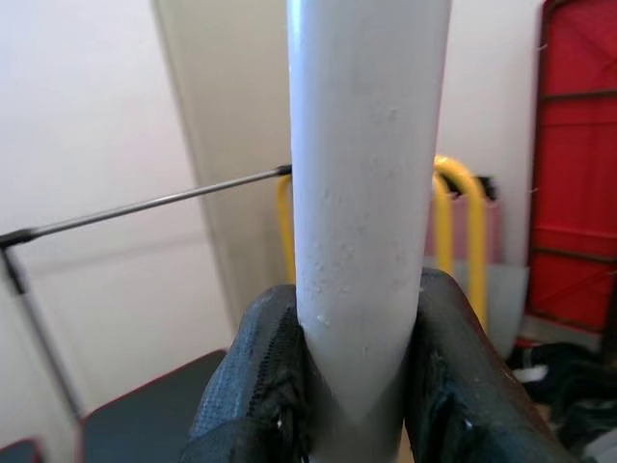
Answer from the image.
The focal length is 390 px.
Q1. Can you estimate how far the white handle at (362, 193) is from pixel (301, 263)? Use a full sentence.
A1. The Euclidean distance from pixel (301, 263) to the white handle at (362, 193) measures 1.7 cm.

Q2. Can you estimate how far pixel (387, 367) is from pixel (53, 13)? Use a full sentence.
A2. The Euclidean distance from pixel (53, 13) to pixel (387, 367) measures 105.1 cm.

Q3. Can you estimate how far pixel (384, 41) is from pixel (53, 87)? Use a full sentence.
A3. The Euclidean distance from pixel (53, 87) to pixel (384, 41) measures 99.2 cm.

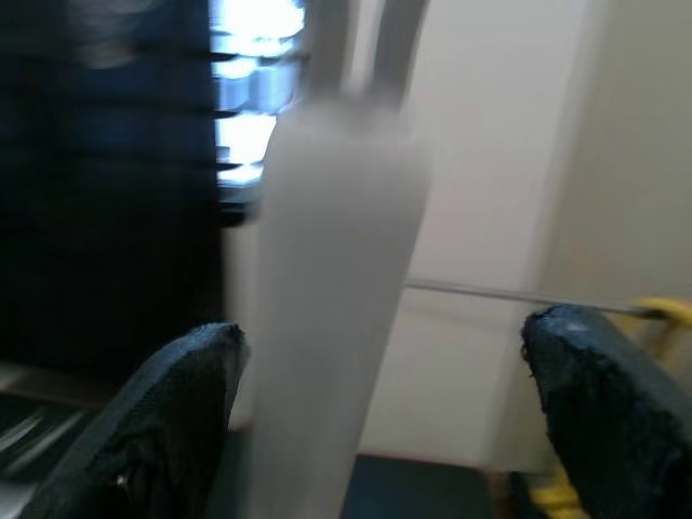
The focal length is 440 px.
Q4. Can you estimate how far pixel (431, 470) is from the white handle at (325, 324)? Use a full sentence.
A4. The Euclidean distance from the white handle at (325, 324) to pixel (431, 470) measures 92.9 cm.

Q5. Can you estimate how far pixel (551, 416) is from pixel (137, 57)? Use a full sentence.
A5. The Euclidean distance from pixel (137, 57) to pixel (551, 416) measures 102.6 cm.

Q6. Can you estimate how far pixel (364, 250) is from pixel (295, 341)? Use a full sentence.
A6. The Euclidean distance from pixel (295, 341) to pixel (364, 250) measures 2.4 cm.

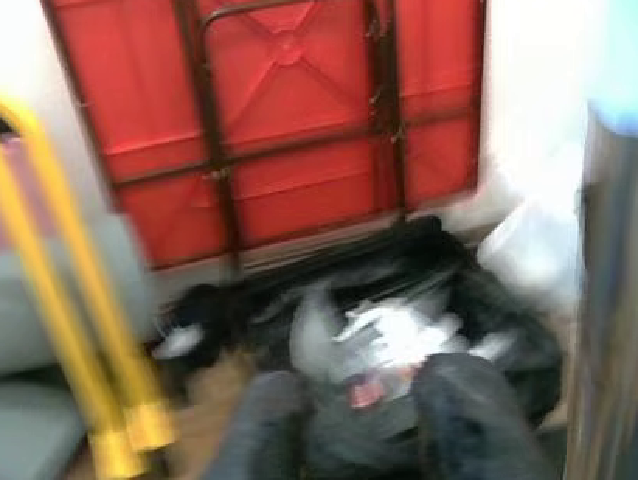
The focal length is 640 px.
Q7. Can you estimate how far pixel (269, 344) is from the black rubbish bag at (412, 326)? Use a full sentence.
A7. The Euclidean distance from the black rubbish bag at (412, 326) to pixel (269, 344) measures 23.9 cm.

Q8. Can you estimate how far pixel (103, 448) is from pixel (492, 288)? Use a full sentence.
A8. The Euclidean distance from pixel (492, 288) to pixel (103, 448) measures 75.3 cm.

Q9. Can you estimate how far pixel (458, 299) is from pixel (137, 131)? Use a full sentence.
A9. The Euclidean distance from pixel (137, 131) to pixel (458, 299) measures 67.3 cm.

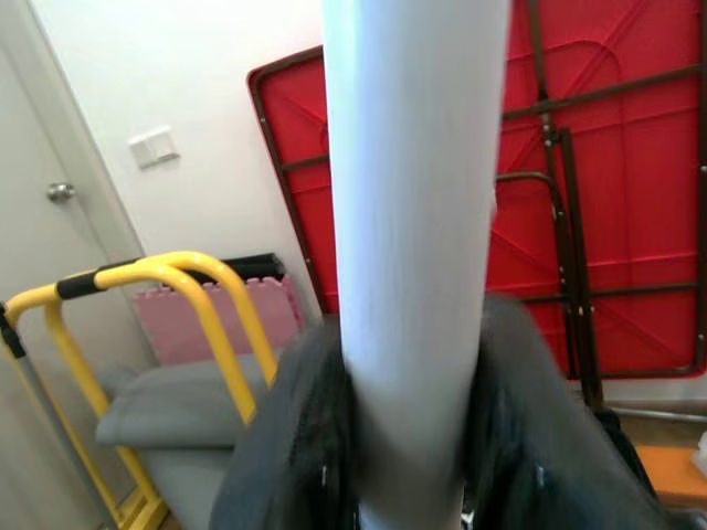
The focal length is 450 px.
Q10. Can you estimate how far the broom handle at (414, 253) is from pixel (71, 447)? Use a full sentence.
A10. The Euclidean distance from pixel (71, 447) to the broom handle at (414, 253) measures 113.2 cm.

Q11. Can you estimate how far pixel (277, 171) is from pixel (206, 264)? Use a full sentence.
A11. The Euclidean distance from pixel (206, 264) to pixel (277, 171) measures 26.5 cm.

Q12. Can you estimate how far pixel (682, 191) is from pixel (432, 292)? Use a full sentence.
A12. The Euclidean distance from pixel (432, 292) to pixel (682, 191) measures 95.7 cm.

